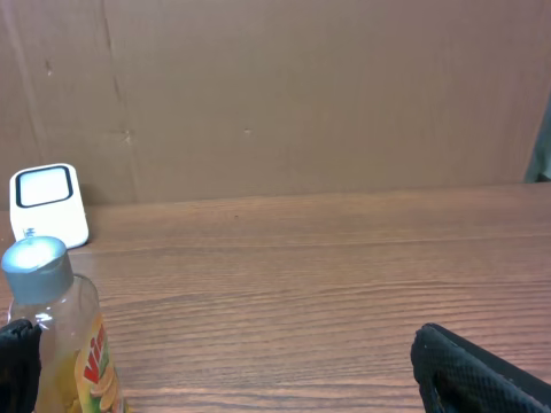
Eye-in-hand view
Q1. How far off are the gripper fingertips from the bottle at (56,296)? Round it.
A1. 13 cm.

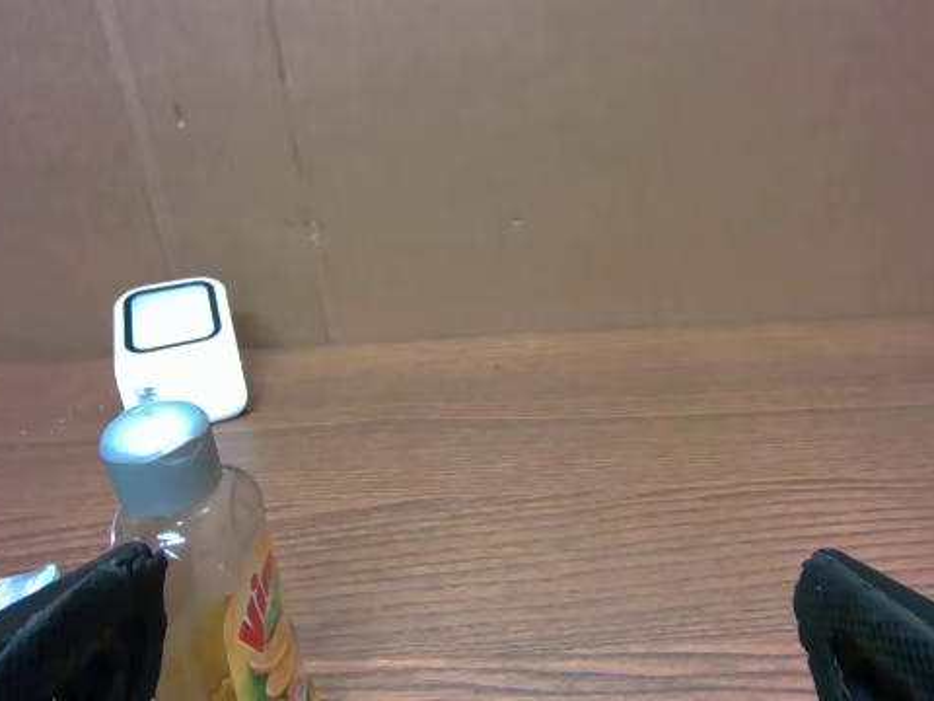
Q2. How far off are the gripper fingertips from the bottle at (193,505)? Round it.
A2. 13 cm.

